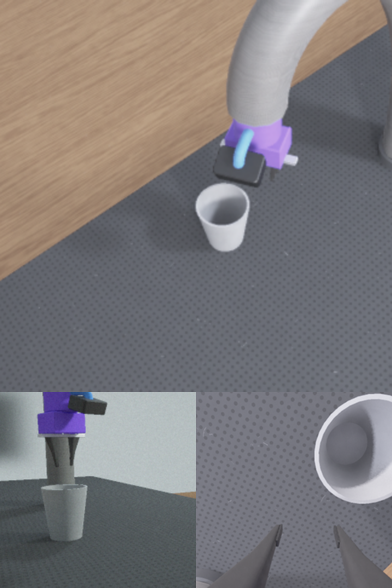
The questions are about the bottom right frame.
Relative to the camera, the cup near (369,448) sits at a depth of 191 millimetres.
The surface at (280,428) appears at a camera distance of 206 millimetres.
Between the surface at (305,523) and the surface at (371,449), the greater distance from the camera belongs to the surface at (305,523).
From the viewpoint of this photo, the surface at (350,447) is 200 millimetres away.
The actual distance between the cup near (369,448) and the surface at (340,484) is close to 74 millimetres.
